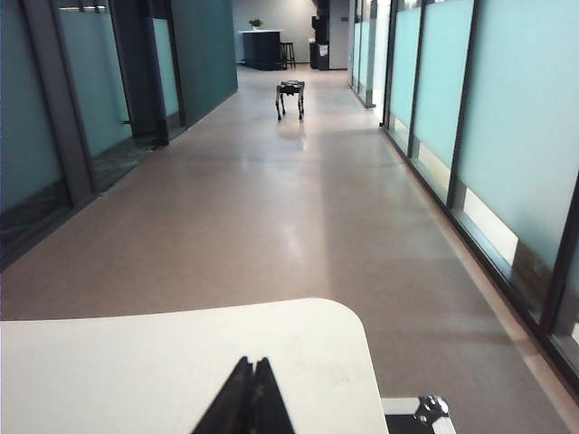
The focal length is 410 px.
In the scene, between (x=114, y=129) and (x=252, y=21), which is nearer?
(x=114, y=129)

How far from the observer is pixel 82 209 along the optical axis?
102.88 inches

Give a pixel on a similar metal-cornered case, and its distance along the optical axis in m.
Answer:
(422, 409), 0.609 m

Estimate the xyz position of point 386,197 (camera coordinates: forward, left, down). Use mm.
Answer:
(2721, -609, -120)

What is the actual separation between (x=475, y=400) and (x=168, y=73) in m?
3.779

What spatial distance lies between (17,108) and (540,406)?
8.183ft

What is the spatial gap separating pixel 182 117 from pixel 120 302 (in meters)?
3.029

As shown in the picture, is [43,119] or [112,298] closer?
[112,298]

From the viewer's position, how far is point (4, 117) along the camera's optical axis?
76.68 inches

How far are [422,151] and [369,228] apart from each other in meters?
1.131

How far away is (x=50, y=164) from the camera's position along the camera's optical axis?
2301 millimetres

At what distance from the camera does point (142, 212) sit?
8.320 ft

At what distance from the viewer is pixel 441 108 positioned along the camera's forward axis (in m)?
2.476

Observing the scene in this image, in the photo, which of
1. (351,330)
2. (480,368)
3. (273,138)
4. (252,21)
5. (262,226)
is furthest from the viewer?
(252,21)

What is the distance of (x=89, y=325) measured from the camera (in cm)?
39.7

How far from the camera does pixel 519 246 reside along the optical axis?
1685mm

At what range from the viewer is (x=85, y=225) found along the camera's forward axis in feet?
7.748

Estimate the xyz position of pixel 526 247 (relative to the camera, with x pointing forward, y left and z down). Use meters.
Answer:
(1.632, -0.913, 0.125)
